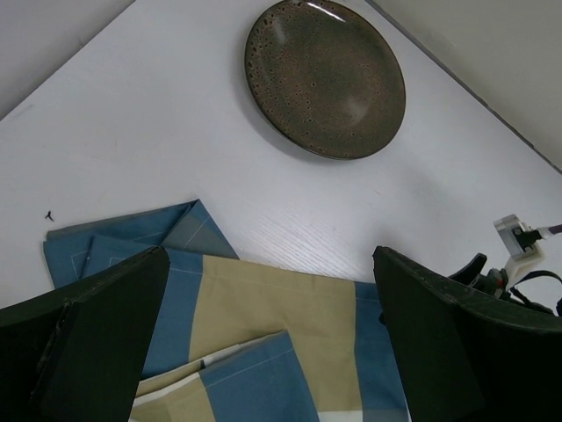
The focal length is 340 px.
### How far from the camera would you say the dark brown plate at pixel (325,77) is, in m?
Somewhere near 0.479 m.

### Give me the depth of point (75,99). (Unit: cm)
Roughly 37.2 cm.

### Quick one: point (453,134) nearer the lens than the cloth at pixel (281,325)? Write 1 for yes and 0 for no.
0

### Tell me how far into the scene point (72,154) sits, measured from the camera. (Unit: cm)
Depth: 36.1 cm.

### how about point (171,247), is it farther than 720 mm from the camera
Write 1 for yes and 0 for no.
0

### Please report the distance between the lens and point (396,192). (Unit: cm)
48.6 cm from the camera.

